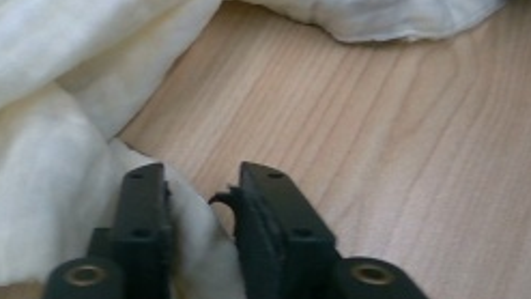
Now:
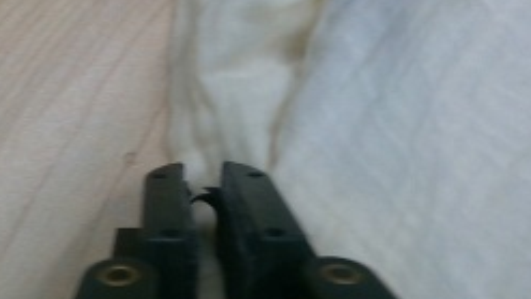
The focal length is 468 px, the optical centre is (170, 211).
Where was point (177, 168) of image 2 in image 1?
on the gripper
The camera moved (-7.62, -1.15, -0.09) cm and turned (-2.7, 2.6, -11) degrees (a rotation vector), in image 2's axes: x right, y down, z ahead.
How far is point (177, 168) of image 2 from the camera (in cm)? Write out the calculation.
Match in image 1: it moves with the camera, so can't triangulate
Estimated depth ≈ 9.9 cm
